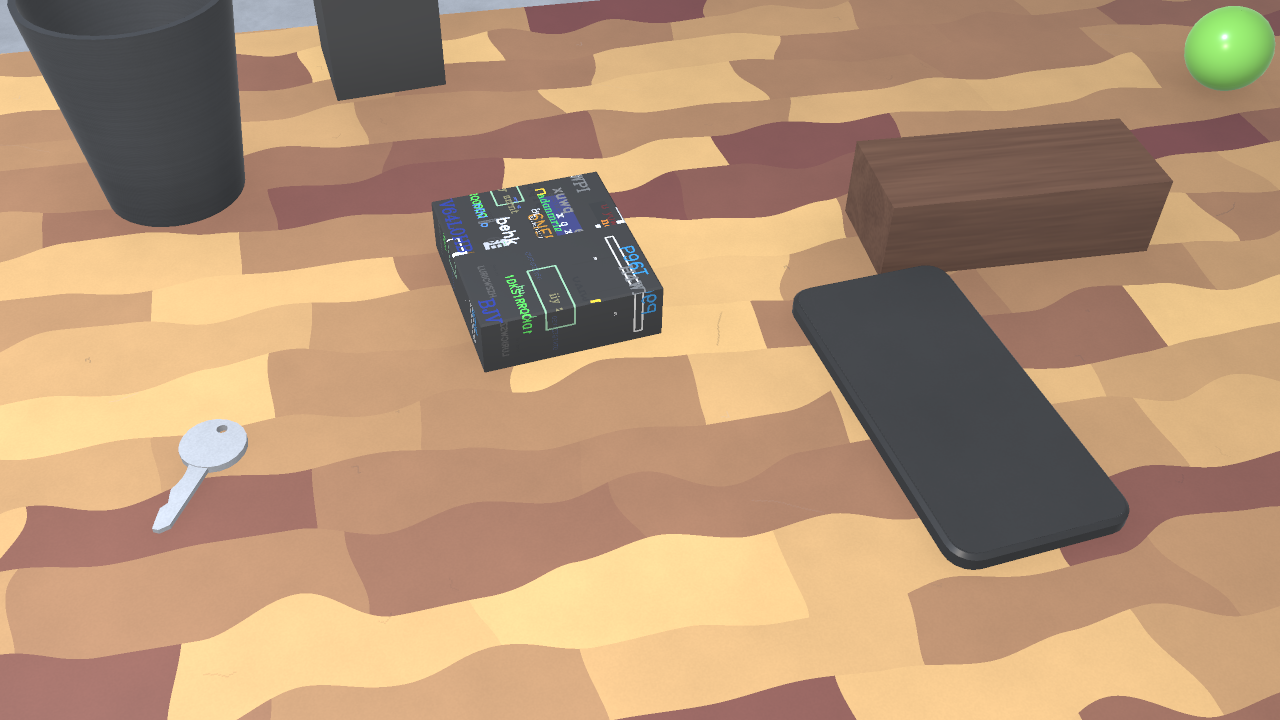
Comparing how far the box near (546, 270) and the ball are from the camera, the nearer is the box.
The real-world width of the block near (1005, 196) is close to 6.2 cm.
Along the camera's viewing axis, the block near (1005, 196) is 51.6 cm out.
